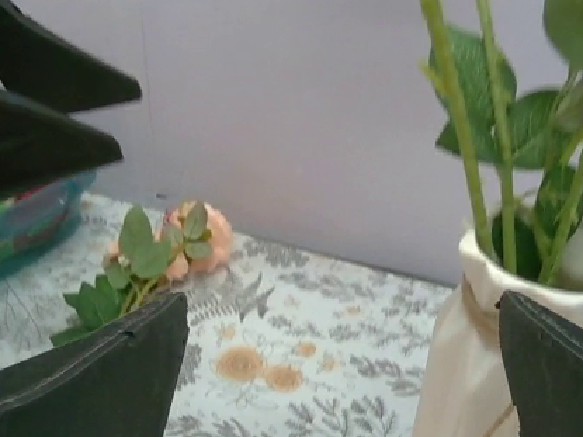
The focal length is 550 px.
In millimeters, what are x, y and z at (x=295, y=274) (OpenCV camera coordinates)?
(5, 59, 583)

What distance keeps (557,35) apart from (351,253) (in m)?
0.445

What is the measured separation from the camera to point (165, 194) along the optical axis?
0.716 metres

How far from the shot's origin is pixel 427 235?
57.4 centimetres

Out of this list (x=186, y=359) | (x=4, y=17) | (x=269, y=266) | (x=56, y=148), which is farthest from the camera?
(x=269, y=266)

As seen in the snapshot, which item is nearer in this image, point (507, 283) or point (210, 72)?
point (507, 283)

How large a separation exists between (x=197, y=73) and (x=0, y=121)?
0.380m

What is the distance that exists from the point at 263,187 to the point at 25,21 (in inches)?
13.39

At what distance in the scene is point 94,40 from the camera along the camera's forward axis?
660 millimetres

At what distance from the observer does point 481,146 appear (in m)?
0.202

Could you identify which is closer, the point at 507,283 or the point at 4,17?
the point at 507,283

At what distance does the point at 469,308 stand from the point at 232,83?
46.1cm

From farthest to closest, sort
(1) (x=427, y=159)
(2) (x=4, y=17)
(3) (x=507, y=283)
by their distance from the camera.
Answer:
1. (1) (x=427, y=159)
2. (2) (x=4, y=17)
3. (3) (x=507, y=283)

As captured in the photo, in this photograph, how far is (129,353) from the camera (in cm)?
11.3

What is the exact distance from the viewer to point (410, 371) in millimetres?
460

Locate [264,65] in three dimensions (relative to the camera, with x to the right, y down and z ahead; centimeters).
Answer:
(-2.6, -15.7, 57.7)

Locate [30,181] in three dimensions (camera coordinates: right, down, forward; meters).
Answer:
(-0.122, -0.017, 0.272)

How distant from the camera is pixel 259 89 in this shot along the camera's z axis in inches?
23.24

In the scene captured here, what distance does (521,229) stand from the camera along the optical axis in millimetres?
213

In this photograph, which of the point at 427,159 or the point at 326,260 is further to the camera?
the point at 326,260

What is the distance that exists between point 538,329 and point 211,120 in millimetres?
556

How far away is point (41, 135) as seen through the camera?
0.864ft

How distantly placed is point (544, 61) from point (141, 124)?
456mm
